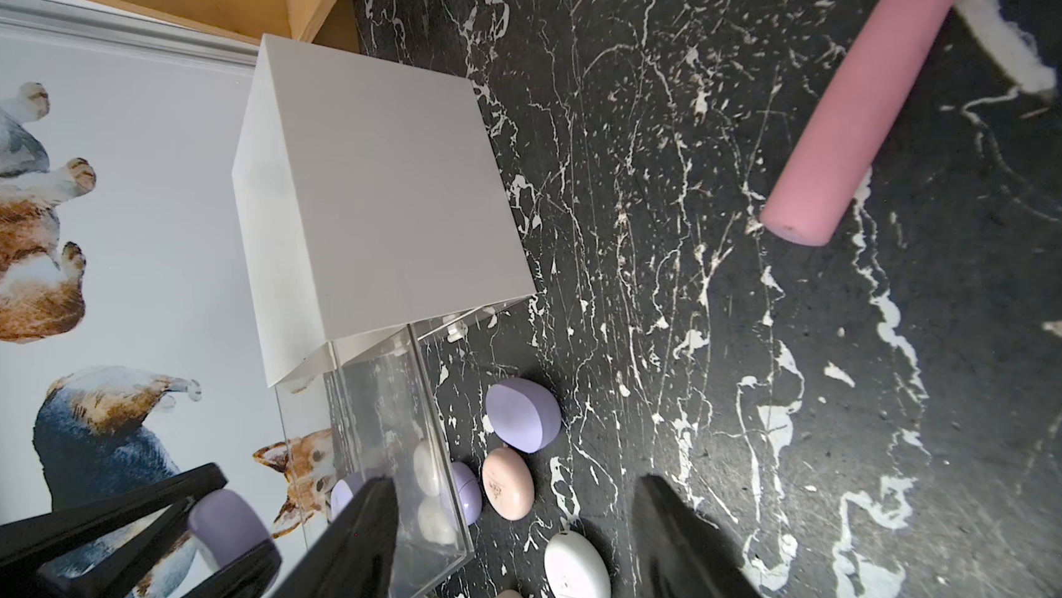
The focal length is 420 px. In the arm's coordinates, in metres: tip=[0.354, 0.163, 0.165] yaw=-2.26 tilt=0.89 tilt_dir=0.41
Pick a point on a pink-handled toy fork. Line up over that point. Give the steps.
Pink-handled toy fork: pixel (873, 74)
Going straight down, the gripper lands at: (756, 353)
Error right in the picture ≈ 0.038 m
Error up in the picture ≈ 0.105 m
Picture right, in the arm's axes = (cos(yaw), sin(yaw)) = (cos(-2.26), sin(-2.26)) = (-0.636, -0.772)
Picture up, in the arm's axes = (-sin(yaw), cos(yaw)) = (0.772, -0.636)
Move = error right · picture right + error up · picture up = 0.038 · (-0.636, -0.772) + 0.105 · (0.772, -0.636) = (0.057, -0.096) m
New position = tip + move = (0.354, 0.163) + (0.057, -0.096) = (0.411, 0.067) m
Distance to move = √(0.057² + (-0.096)²) = 0.112 m
Lined up already (within 0.02 m)? 0.112 ≥ 0.02, so no
